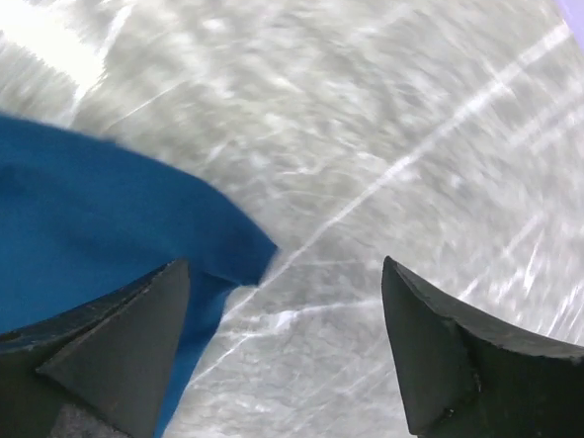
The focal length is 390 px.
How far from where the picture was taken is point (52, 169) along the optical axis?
0.554 ft

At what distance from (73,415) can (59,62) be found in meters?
0.151

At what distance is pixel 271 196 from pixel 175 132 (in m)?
0.059

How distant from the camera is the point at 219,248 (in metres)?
0.208

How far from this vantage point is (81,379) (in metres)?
0.077

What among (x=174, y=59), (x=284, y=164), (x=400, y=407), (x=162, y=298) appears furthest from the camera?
(x=400, y=407)

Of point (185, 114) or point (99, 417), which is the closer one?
point (99, 417)

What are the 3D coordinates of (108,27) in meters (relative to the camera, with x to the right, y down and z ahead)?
(-0.080, -0.084, 0.170)

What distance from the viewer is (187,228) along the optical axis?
0.198 m

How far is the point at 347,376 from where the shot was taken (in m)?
0.263

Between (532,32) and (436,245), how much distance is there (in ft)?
0.500

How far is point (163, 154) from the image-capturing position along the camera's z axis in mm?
190

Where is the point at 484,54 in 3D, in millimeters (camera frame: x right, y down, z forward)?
(121, -103, 241)

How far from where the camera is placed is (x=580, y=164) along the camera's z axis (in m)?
0.294

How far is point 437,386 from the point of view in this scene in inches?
3.47

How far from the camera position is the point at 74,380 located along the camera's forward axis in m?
0.074

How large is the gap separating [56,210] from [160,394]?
4.08 inches

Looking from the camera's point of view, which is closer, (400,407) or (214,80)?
(214,80)

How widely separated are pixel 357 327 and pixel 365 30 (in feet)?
0.592

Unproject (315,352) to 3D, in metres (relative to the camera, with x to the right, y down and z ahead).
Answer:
(0.015, 0.086, 0.249)

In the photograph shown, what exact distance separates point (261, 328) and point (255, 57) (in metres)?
0.150

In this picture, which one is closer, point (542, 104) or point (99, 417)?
point (99, 417)

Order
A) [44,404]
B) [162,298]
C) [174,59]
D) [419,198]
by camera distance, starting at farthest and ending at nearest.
[419,198] → [174,59] → [162,298] → [44,404]
